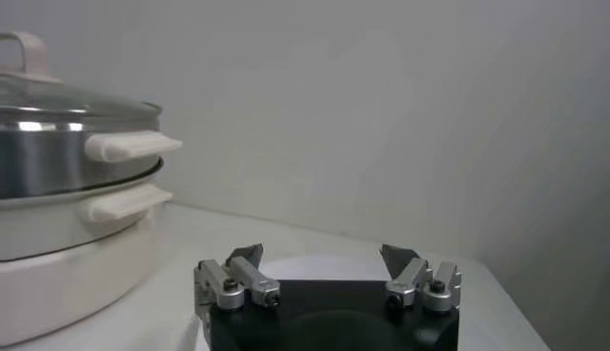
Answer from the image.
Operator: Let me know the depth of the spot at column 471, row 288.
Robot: 492 mm
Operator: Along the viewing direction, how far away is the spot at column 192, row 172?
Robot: 659 mm
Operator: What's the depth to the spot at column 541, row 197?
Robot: 545 mm
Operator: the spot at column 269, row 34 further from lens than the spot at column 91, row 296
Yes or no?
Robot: Yes
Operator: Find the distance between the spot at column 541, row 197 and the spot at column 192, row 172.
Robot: 669 mm
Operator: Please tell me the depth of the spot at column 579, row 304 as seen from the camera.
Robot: 578 mm
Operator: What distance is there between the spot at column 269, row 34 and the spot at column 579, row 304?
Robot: 765 mm
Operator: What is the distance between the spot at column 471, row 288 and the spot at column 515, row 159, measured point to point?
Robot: 235 mm
